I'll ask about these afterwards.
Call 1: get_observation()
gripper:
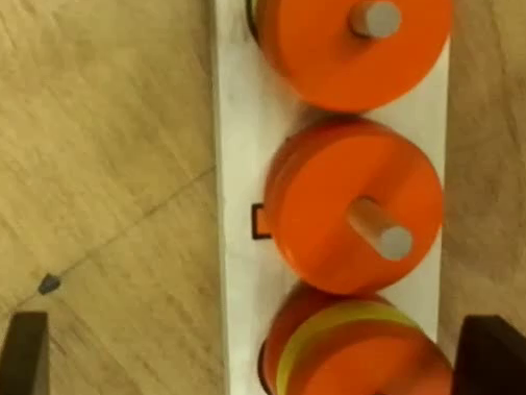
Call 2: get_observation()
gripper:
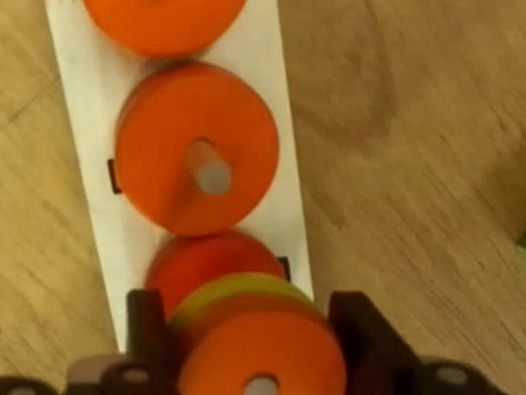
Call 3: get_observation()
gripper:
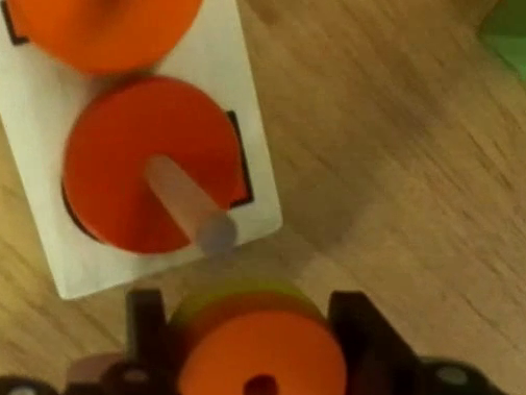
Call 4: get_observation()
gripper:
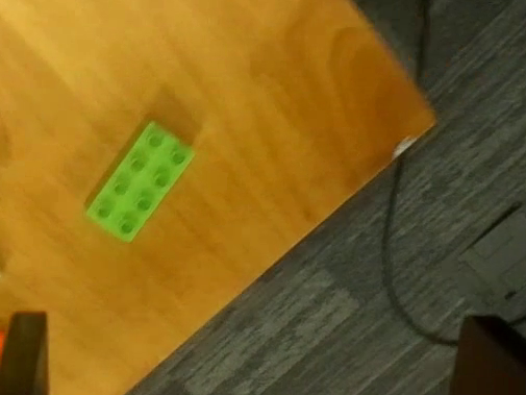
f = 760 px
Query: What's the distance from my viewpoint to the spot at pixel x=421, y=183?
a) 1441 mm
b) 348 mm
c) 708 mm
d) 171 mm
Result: a) 1441 mm
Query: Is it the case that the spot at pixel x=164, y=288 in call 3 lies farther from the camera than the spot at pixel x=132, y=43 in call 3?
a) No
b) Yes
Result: b) Yes
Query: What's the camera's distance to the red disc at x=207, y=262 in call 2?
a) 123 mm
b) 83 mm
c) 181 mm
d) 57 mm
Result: c) 181 mm
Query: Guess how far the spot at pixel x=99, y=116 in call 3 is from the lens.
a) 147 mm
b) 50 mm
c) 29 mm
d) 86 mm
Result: a) 147 mm
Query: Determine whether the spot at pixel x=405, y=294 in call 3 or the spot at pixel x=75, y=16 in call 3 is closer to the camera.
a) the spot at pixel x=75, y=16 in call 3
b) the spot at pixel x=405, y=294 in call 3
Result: a) the spot at pixel x=75, y=16 in call 3
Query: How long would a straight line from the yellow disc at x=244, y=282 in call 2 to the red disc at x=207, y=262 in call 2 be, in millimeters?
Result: 21 mm
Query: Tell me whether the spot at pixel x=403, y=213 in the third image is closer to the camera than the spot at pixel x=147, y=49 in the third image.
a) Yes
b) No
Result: b) No
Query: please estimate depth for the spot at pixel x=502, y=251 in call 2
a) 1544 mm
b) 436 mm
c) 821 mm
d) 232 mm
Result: d) 232 mm
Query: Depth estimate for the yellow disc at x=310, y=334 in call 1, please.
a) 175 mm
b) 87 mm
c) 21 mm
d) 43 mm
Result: a) 175 mm
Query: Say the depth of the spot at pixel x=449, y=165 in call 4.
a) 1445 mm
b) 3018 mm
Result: a) 1445 mm
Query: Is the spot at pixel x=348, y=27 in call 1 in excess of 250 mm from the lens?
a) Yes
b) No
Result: b) No
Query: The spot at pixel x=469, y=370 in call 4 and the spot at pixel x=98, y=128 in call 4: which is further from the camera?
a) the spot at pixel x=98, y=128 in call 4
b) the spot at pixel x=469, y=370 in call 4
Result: a) the spot at pixel x=98, y=128 in call 4
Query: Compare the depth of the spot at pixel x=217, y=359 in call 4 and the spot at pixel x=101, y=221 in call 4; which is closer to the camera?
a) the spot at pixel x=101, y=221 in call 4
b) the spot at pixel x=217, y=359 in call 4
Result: a) the spot at pixel x=101, y=221 in call 4
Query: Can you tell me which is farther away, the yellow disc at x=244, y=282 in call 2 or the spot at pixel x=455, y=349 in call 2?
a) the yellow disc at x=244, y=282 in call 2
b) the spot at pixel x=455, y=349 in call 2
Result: b) the spot at pixel x=455, y=349 in call 2
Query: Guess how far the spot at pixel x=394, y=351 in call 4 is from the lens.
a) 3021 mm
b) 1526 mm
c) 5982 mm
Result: b) 1526 mm
